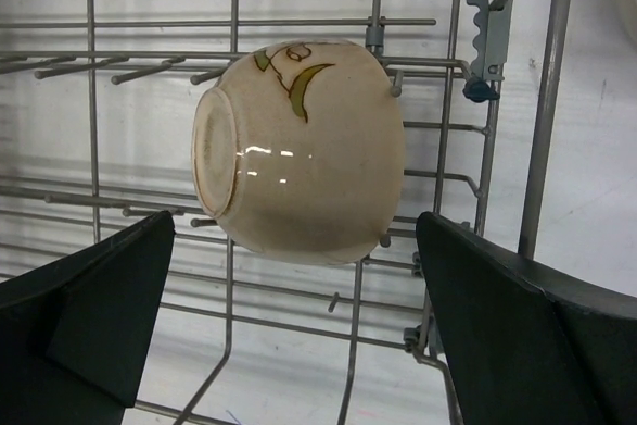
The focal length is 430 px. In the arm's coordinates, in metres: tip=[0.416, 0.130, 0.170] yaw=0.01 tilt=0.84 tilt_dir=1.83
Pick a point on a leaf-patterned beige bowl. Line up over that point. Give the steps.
Leaf-patterned beige bowl: at (306, 148)
Going straight down, the gripper lands at: (311, 211)
Offset right in the image ≈ -0.001 m
Offset up in the image ≈ 0.025 m
Image right, in the arm's axes = (cos(yaw), sin(yaw)) = (cos(0.01), sin(0.01)) = (1.000, 0.010)
Image up, in the arm's axes = (-sin(yaw), cos(yaw)) = (-0.010, 1.000)
Move = offset right × image right + offset up × image up = -0.001 × (1.000, 0.010) + 0.025 × (-0.010, 1.000) = (-0.001, 0.025) m
Target = tip + move = (0.416, 0.130) + (-0.001, 0.025) = (0.415, 0.155) m
Distance to move = √((-0.001)² + 0.025²) = 0.025 m
Lined up before moving (within 0.02 m)? 0.025 ≥ 0.02, so no
